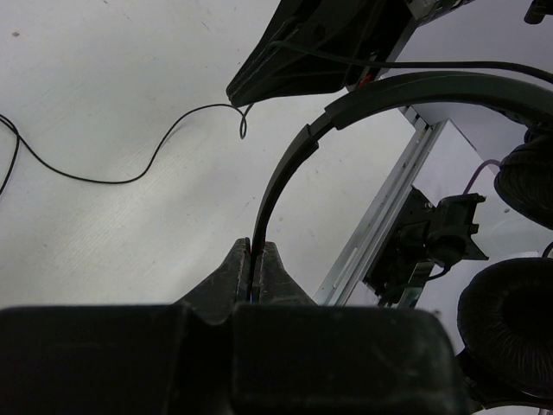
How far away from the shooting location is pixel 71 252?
14.15 inches

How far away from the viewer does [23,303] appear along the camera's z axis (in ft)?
1.09

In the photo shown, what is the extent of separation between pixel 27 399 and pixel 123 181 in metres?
0.40

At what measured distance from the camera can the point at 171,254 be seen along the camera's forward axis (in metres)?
0.40

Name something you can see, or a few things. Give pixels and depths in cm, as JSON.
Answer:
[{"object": "headband", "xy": [415, 86], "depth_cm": 10.0}]

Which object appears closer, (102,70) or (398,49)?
(398,49)

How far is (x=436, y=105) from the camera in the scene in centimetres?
66.0

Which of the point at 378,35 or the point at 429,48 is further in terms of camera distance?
the point at 429,48

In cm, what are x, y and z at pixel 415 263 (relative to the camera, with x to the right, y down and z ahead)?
(23.0, 8.3, 53.6)

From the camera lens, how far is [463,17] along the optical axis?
20.84 inches

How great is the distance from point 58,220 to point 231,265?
327 mm

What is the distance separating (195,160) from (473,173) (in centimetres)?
56.1

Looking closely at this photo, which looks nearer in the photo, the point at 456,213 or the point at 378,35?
the point at 378,35

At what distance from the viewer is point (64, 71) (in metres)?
0.39

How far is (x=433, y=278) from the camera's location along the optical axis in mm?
565

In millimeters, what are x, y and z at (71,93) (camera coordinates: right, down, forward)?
(-230, -135, 388)

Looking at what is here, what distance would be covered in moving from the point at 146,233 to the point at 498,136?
0.66 metres

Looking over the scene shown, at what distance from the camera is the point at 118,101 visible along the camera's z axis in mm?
410
